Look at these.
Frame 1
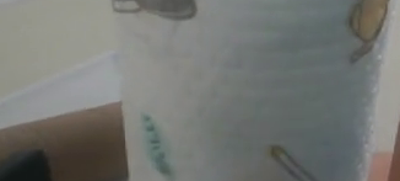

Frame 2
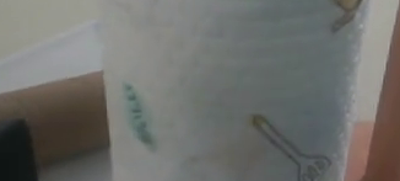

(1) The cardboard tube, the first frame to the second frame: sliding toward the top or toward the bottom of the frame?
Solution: toward the top
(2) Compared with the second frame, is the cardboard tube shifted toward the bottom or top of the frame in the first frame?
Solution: bottom
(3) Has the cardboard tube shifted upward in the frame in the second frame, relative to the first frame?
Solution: yes
